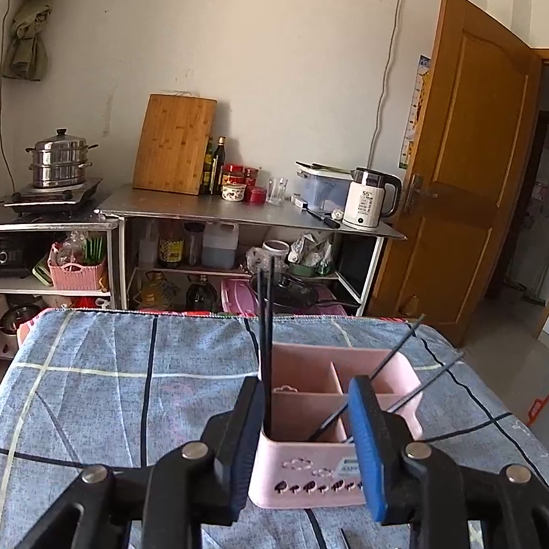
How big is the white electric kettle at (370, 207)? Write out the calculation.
Actual size ≈ 23.1 cm
Endpoints: (366, 229), (378, 171)
Apparent size = √((378 - 366)² + (229 - 171)²) = 59 px
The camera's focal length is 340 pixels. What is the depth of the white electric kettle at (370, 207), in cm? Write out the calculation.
Depth = focal length × actual size / apparent size = 340 × 23.1 / 59 = 133.1 cm
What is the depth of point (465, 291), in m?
1.799
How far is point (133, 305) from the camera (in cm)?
131.4
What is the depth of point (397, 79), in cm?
144.8
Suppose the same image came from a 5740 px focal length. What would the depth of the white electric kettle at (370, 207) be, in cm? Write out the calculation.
Depth = focal length × actual size / apparent size = 5740 × 23.1 / 59 = 2247.4 cm
